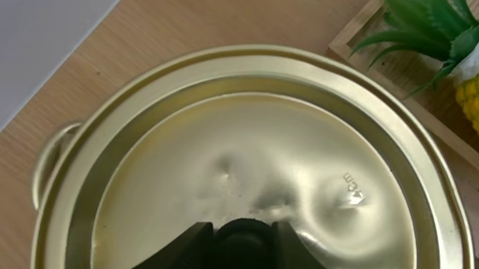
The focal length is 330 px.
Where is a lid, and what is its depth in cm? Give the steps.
Position in the image: (265, 133)
Edges: (59, 163), (463, 216)
Span in the image = √((463 − 59)² + (216 − 163)²) = 407 px
Real span ≈ 16.8 cm
Distance from the camera = focal length × real span / span in the image = 330 × 16.8 / 407 = 13.6 cm
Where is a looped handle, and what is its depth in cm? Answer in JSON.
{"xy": [54, 148], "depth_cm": 14.0}
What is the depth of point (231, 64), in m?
0.14
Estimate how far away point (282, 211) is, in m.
0.14
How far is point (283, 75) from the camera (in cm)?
14.0
